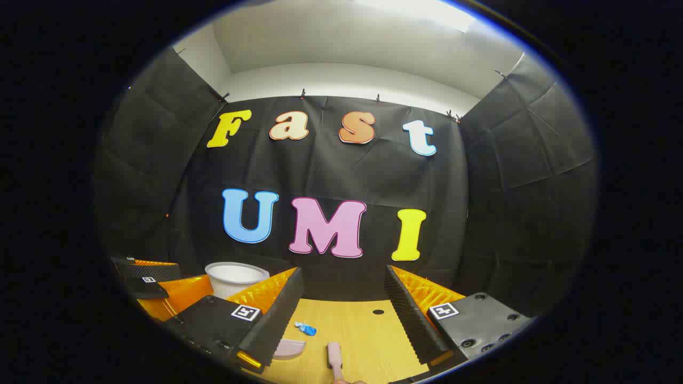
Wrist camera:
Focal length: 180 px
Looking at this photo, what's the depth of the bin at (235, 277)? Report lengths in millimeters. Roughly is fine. The bin at (235, 277) lies at roughly 461 millimetres from the camera.
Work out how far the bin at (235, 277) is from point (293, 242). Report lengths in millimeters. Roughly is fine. Point (293, 242) lies at a distance from the bin at (235, 277) of about 321 millimetres.
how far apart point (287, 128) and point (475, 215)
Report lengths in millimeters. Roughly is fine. distance from point (287, 128) to point (475, 215) is roughly 1161 millimetres
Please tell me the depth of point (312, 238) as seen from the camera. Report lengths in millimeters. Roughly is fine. The distance between the lens and point (312, 238) is 723 millimetres.
